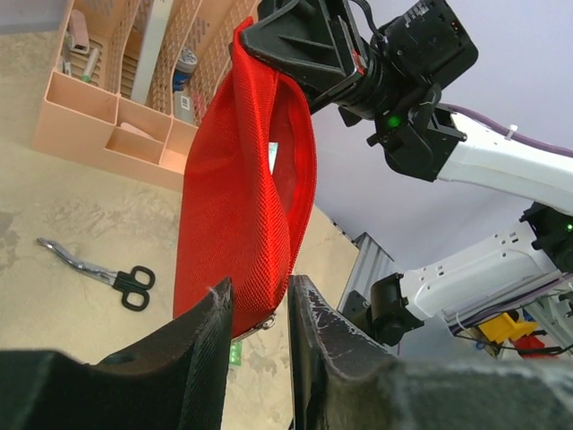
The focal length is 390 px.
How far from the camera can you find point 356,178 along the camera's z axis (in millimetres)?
848

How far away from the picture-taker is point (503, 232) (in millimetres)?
509

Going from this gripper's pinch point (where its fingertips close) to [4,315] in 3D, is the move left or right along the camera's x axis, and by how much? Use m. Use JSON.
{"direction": "left", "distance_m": 0.278}

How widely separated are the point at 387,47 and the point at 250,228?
236mm

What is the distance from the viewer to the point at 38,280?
422mm

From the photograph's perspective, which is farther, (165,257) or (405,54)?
(165,257)

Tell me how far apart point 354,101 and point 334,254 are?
500 millimetres

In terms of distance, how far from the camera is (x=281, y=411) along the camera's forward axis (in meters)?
0.515

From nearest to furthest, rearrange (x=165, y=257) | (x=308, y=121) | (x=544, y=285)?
(x=308, y=121), (x=165, y=257), (x=544, y=285)

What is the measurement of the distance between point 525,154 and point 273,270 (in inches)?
13.92

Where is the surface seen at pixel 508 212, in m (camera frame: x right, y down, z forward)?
(0.439, -0.004, 0.757)

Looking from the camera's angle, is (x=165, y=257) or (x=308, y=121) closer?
(x=308, y=121)

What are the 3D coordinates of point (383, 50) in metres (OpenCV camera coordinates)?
(0.082, -0.138, 0.324)

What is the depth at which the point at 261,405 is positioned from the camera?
0.503 m

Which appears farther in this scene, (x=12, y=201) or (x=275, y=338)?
(x=275, y=338)

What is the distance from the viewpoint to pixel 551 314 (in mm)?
1253

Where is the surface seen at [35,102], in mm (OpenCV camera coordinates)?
(-366, -163, 557)

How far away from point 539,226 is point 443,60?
278 millimetres

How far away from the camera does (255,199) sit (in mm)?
169

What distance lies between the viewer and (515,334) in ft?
3.133

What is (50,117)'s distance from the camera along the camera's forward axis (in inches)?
18.75

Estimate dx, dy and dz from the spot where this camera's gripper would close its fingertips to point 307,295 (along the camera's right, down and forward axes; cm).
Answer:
(1.4, -0.1, -2.4)

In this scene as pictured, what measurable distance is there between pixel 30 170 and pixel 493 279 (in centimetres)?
62.0

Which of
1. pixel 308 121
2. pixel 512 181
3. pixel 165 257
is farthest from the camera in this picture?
pixel 165 257

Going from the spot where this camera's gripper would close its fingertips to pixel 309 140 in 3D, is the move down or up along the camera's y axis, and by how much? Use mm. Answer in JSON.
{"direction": "up", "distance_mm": 74}

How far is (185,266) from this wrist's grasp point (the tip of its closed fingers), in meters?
0.094
